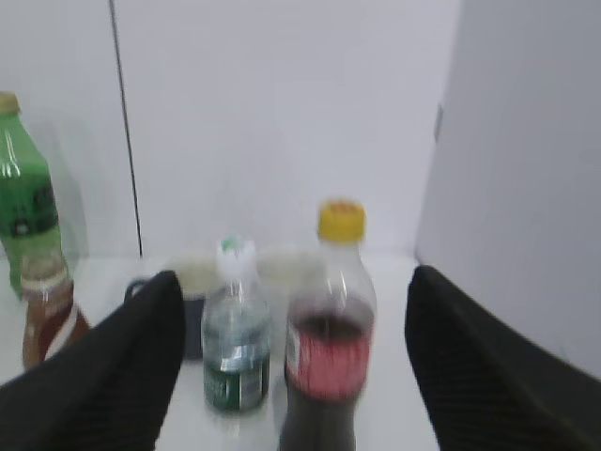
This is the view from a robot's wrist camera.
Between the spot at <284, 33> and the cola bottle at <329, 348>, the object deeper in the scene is the spot at <284, 33>.
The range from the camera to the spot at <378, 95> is 611 mm.
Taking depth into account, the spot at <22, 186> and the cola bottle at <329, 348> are 333 mm apart.
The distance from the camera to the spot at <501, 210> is 510 mm.
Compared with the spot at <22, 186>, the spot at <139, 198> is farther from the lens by 188 mm.
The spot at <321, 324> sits 300 mm from the camera.
